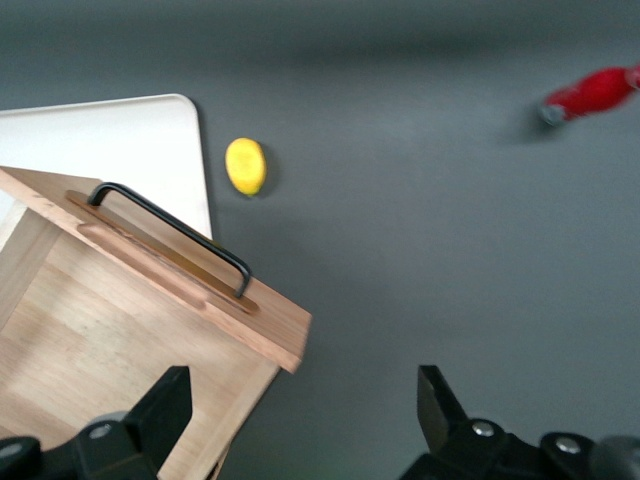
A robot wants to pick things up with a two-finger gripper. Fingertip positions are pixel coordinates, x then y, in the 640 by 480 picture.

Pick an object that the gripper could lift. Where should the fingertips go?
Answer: [[224, 167], [273, 167]]

